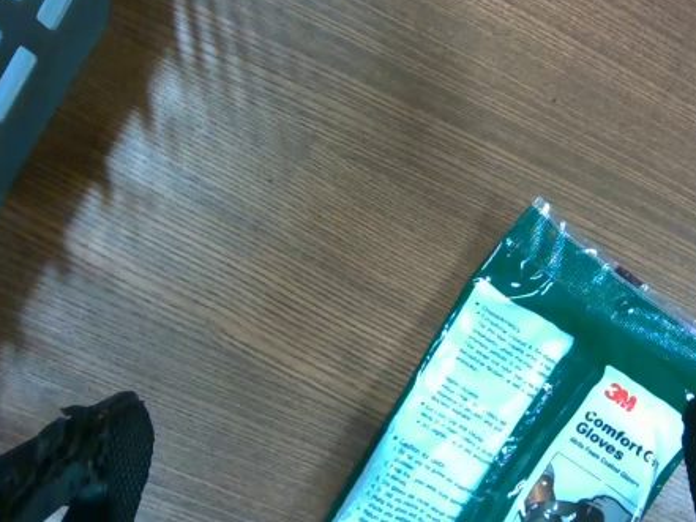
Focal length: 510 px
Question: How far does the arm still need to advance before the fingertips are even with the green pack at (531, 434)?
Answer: 10.0 cm

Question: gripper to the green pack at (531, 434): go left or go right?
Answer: Right

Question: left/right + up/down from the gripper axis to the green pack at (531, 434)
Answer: Right: 5.2 cm, down: 11.1 cm

